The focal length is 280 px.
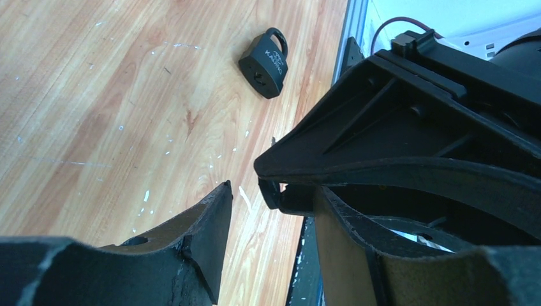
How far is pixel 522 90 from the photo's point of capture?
0.094 metres

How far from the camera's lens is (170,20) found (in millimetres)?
239

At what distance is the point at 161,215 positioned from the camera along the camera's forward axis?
220 millimetres

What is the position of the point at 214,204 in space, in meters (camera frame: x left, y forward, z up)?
(0.023, 0.106, -0.019)

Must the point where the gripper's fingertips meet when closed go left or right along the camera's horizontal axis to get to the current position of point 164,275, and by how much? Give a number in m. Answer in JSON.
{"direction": "left", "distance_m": 0.021}

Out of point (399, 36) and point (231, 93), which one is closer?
point (399, 36)

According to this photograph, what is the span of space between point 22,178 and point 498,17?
866 millimetres

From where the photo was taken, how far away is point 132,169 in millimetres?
205

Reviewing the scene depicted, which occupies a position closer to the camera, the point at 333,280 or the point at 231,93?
the point at 333,280

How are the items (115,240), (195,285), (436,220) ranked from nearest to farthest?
(195,285) < (436,220) < (115,240)

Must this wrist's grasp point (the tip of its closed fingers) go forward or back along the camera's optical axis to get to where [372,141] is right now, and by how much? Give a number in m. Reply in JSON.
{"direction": "back", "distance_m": 0.029}

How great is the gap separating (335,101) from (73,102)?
0.168m

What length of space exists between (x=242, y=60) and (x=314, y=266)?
0.286 meters

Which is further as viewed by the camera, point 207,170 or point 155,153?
point 207,170

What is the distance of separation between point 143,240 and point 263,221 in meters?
0.243

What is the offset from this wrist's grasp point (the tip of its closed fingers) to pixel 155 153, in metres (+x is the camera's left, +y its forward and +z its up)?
(0.094, 0.070, 0.019)

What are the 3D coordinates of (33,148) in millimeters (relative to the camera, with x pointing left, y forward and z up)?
(143, 162, 4)

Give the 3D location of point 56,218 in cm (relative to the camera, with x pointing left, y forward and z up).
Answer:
(13.5, 16.8, -3.9)

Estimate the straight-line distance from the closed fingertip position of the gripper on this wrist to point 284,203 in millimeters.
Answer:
12

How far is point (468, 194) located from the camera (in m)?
0.092

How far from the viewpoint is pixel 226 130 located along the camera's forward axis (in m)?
0.279

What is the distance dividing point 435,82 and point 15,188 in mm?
221

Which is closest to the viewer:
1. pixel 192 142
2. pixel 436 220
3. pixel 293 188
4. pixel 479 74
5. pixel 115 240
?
pixel 479 74

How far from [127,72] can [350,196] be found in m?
0.184

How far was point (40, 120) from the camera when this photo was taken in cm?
16.5

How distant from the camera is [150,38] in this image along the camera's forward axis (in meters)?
0.224

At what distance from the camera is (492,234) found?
0.114m
